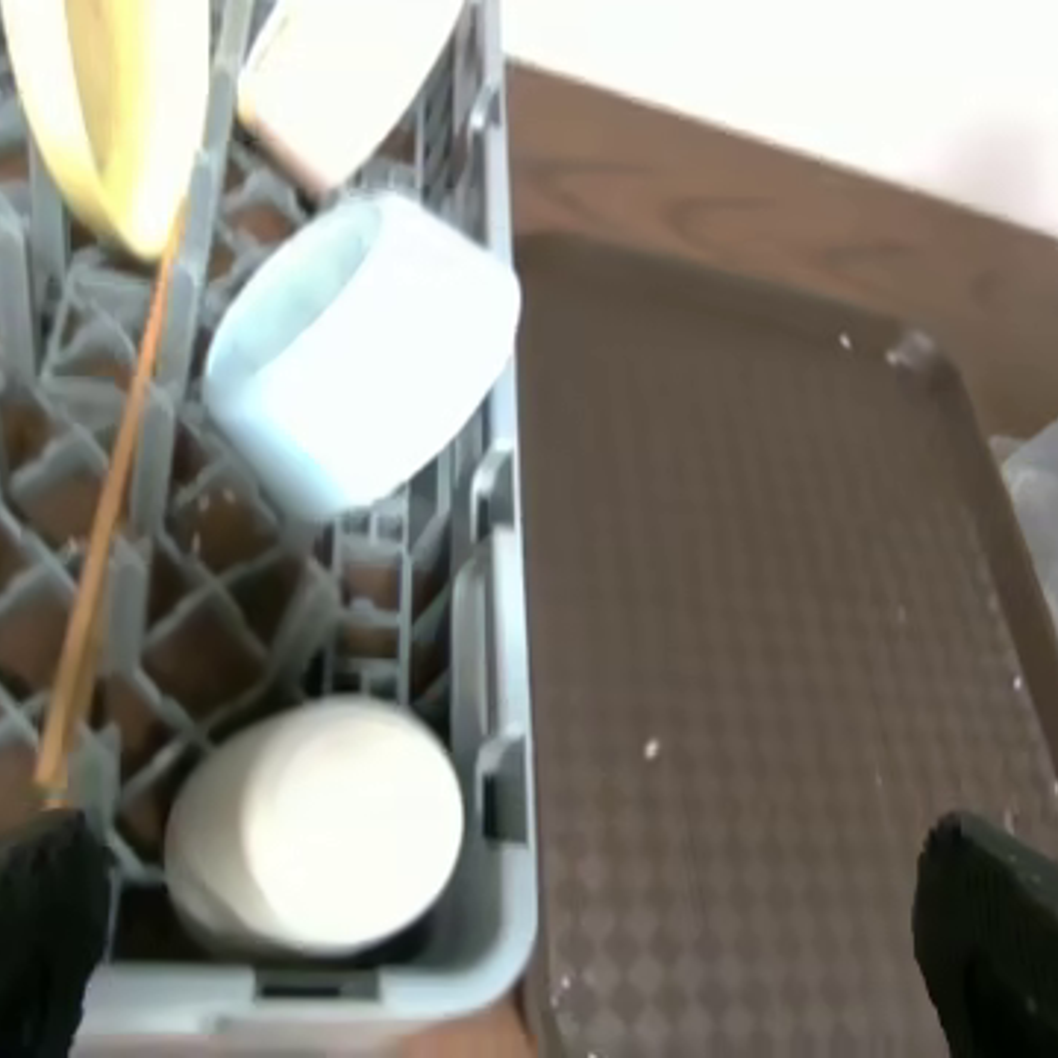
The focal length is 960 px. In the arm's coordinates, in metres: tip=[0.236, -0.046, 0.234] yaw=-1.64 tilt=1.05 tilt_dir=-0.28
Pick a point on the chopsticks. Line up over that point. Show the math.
Chopsticks: pixel (116, 504)
Where the gripper would land: (255, 1008)
Error right in the image: about -0.061 m
Error up in the image: about 0.155 m
Image right, in the arm's axes = (cos(yaw), sin(yaw)) = (cos(-1.64), sin(-1.64)) = (-0.069, -0.998)
Image up, in the arm's axes = (-sin(yaw), cos(yaw)) = (0.998, -0.069)
Move = error right * image right + error up * image up = -0.061 * (-0.069, -0.998) + 0.155 * (0.998, -0.069) = (0.159, 0.050) m
New position = tip + move = (0.236, -0.046) + (0.159, 0.050) = (0.395, 0.004) m
Length of the move = sqrt(0.159^2 + 0.050^2) = 0.167 m
Lined up before moving (within 0.02 m)? 0.167 >= 0.02, so no
